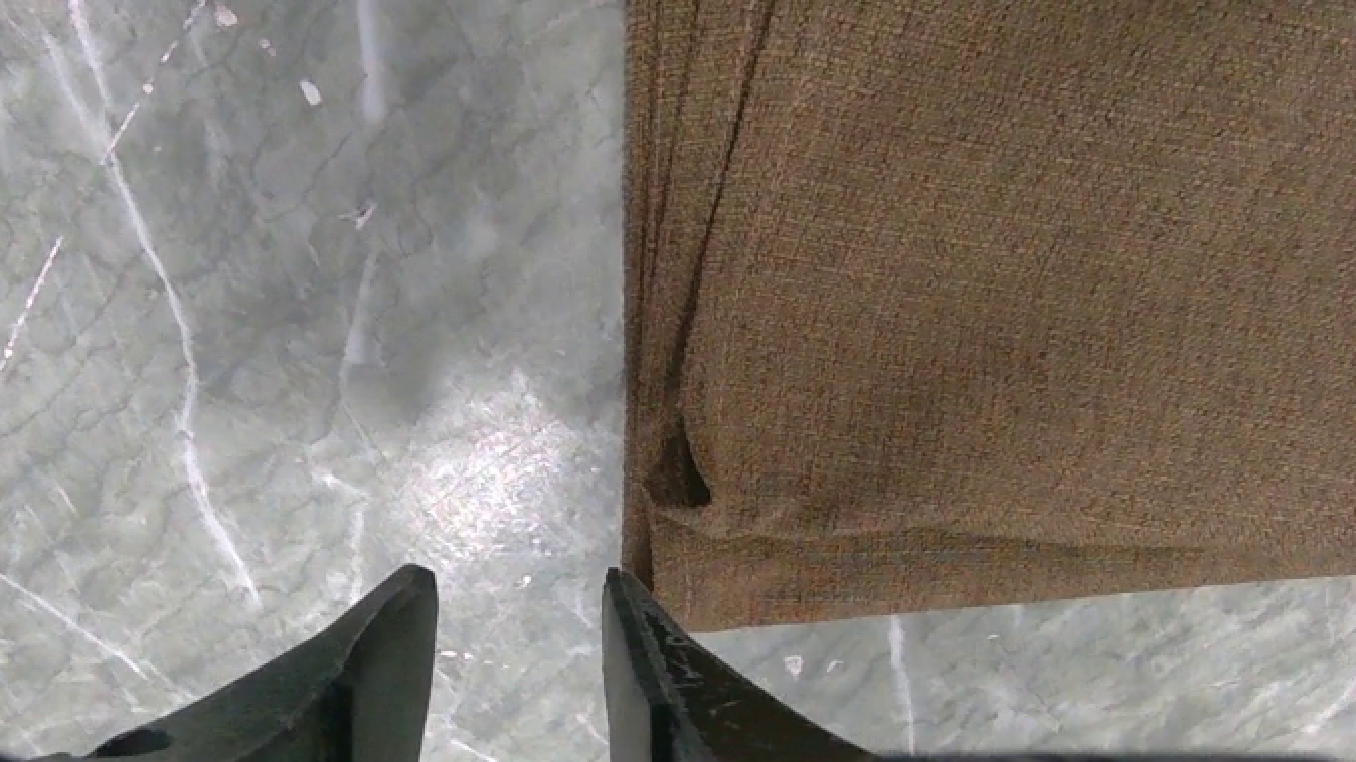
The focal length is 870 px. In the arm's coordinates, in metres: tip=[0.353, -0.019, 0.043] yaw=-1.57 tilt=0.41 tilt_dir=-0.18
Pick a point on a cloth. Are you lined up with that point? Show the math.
Cloth: pixel (1019, 216)
Where the gripper would land: (509, 488)
Offset right in the picture ≈ 0.094 m
Offset up in the picture ≈ 0.055 m
Picture right, in the arm's axes = (cos(yaw), sin(yaw)) = (cos(-1.57), sin(-1.57)) = (0.001, -1.000)
Picture up, in the arm's axes = (-sin(yaw), cos(yaw)) = (1.000, 0.001)
Move = offset right * picture right + offset up * picture up = 0.094 * (0.001, -1.000) + 0.055 * (1.000, 0.001) = (0.055, -0.094) m
Goal = tip + move = (0.353, -0.019) + (0.055, -0.094) = (0.408, -0.113) m
Distance to move = sqrt(0.055^2 + (-0.094)^2) = 0.109 m
Lined up (within 0.02 m)? 0.109 >= 0.02, so no
